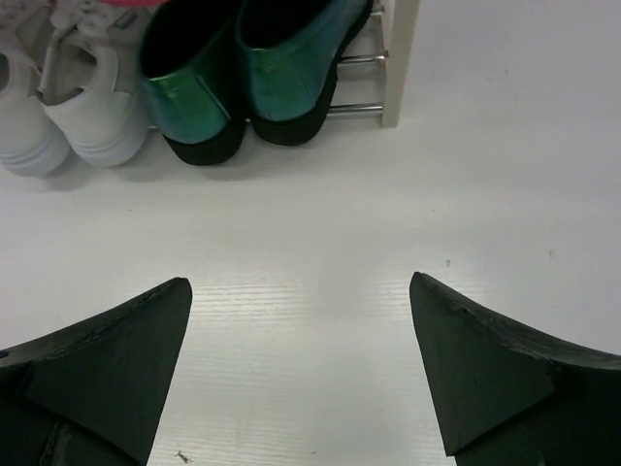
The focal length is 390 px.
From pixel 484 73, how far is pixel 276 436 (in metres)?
0.409

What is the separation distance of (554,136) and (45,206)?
0.536 meters

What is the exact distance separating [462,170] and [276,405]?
279 millimetres

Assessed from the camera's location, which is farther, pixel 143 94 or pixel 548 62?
pixel 548 62

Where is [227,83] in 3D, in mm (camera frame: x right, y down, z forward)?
(-70, -126, 315)

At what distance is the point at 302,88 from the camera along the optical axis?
308 millimetres

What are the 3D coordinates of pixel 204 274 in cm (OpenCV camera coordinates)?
(-10.5, 3.7, 37.3)

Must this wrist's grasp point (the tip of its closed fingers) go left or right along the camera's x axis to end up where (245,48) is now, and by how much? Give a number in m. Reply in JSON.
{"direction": "left", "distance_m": 0.044}

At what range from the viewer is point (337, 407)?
1.070ft

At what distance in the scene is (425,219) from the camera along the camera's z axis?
36.3cm

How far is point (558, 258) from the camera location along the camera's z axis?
33.9 cm

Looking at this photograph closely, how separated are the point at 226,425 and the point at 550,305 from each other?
30.0cm

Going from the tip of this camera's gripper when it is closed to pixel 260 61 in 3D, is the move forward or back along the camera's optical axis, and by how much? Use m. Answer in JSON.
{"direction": "forward", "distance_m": 0.131}

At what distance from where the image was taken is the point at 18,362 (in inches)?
2.75

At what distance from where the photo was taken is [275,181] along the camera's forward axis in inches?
15.44

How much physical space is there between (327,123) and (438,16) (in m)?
0.181

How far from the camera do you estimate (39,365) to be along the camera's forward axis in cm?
6.8

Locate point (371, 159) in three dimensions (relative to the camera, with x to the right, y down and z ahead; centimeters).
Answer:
(5.9, -7.7, 38.7)

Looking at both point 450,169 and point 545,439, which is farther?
point 450,169

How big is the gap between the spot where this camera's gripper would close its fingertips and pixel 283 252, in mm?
222

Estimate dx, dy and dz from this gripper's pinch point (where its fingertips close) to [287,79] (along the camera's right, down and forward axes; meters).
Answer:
(-0.014, -0.140, 0.146)

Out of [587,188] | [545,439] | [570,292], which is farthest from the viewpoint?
[587,188]

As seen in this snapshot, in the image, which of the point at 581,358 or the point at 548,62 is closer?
the point at 581,358

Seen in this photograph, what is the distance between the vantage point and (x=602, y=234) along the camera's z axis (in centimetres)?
34.1

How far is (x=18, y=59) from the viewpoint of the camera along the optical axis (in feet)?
1.124

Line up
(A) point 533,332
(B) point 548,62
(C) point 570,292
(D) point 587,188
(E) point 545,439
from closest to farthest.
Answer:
(E) point 545,439 < (A) point 533,332 < (C) point 570,292 < (D) point 587,188 < (B) point 548,62

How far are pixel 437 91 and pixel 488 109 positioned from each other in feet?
0.180
